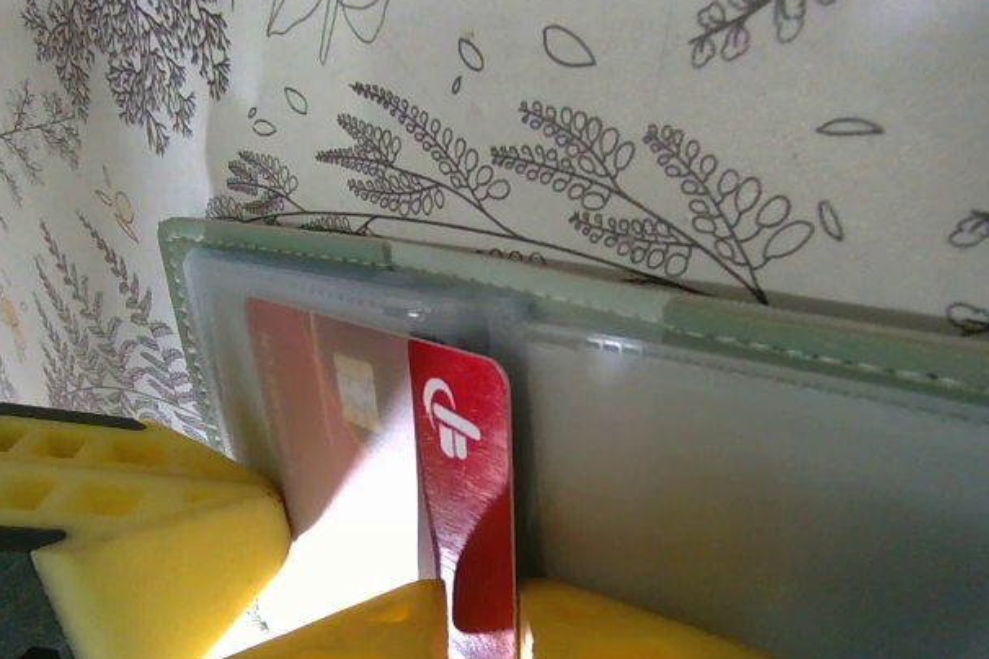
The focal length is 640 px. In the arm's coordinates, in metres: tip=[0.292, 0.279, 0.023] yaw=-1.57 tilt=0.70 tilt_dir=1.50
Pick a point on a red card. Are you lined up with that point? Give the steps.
Red card: pixel (461, 449)
Spot straight below the gripper: (481, 609)
Gap right in the picture ≈ -0.003 m
Gap up in the picture ≈ 0.026 m
Picture right, in the arm's axes = (cos(yaw), sin(yaw)) = (cos(-1.57), sin(-1.57)) = (0.001, -1.000)
Picture up, in the arm's axes = (-sin(yaw), cos(yaw)) = (1.000, 0.001)
Move = gap right × picture right + gap up × picture up = -0.003 × (0.001, -1.000) + 0.026 × (1.000, 0.001) = (0.026, 0.003) m
New position = tip + move = (0.292, 0.279) + (0.026, 0.003) = (0.318, 0.282) m
Length of the move = √(0.026² + 0.003²) = 0.026 m
Lined up (within 0.02 m)? 0.026 ≥ 0.02, so no
